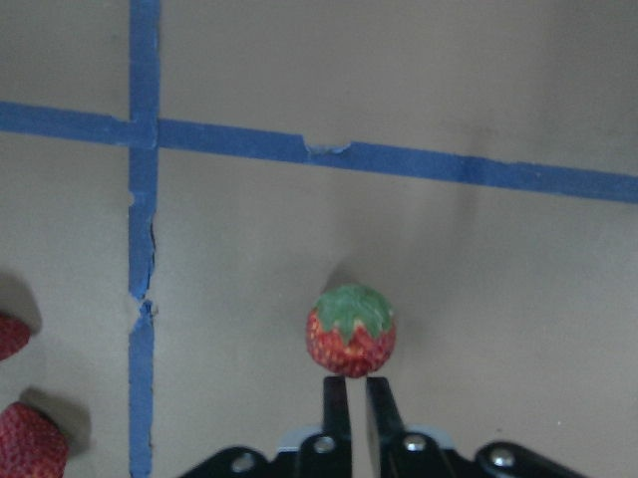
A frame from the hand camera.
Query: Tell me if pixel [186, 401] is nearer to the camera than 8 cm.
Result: no
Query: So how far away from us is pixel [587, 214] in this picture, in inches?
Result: Looks like 6.6 in.
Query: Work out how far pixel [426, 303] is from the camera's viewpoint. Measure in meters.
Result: The camera is 0.178 m from pixel [426, 303].
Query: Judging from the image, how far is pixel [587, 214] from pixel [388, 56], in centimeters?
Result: approx 9.2 cm
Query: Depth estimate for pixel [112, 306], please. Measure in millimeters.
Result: 176 mm from the camera.
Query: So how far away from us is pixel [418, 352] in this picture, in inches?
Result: 7.3 in.
